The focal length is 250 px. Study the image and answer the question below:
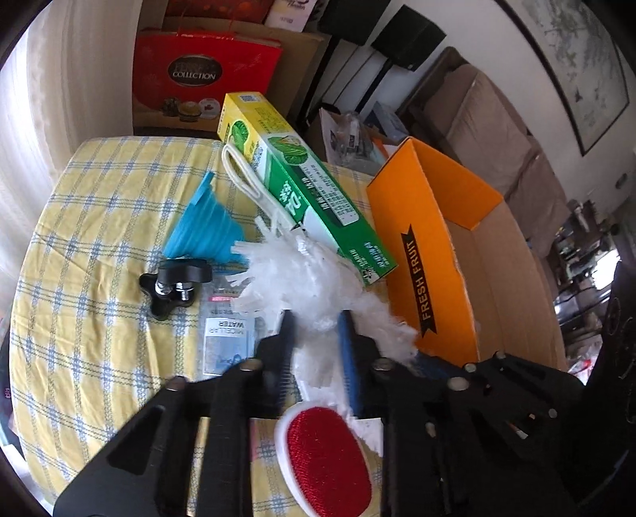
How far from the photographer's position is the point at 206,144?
0.757 feet

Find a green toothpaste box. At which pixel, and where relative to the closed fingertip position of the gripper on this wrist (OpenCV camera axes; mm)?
[301,186], offset (-10, -86, 46)

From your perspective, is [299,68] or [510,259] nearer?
[510,259]

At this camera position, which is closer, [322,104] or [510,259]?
[510,259]

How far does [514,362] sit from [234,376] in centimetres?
15.3

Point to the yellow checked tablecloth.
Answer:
[99, 207]

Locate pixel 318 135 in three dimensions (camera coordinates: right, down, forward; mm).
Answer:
(8, -310, 579)

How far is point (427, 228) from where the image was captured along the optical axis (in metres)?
0.190

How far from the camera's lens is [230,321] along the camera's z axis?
0.449 feet

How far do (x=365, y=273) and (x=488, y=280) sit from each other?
311 mm

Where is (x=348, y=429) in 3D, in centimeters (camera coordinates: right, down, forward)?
(2.2, 11.4, 13.2)

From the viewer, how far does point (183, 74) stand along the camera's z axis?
1.112 feet

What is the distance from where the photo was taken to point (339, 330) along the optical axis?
0.362ft

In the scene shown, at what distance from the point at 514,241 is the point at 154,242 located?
476mm

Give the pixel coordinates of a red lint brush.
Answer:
(327, 465)

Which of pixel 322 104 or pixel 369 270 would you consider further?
pixel 322 104

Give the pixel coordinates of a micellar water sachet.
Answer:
(228, 341)

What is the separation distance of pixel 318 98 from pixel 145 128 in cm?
67.8

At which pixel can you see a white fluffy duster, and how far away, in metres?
(301, 278), 0.124 metres

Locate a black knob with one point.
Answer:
[174,288]

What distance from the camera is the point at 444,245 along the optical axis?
0.554 feet

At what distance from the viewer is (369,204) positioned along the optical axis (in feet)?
0.966

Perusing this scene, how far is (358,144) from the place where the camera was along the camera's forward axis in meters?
0.603
